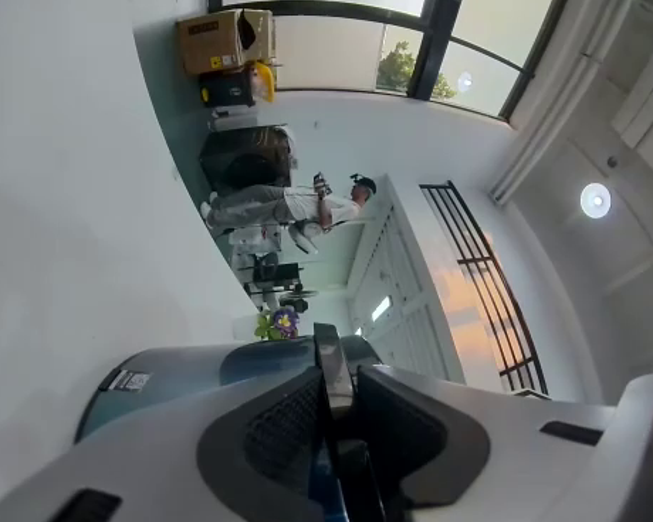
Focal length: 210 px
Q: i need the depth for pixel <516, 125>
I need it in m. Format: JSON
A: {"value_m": 2.51}
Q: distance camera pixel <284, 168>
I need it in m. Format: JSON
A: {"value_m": 2.05}
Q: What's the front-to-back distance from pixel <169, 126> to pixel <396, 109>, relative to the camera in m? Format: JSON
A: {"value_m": 1.10}
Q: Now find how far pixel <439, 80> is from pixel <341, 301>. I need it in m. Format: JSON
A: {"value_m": 6.31}
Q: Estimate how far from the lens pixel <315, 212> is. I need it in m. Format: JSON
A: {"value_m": 1.94}
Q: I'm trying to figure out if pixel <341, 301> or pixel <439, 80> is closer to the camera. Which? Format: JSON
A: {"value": "pixel <439, 80>"}
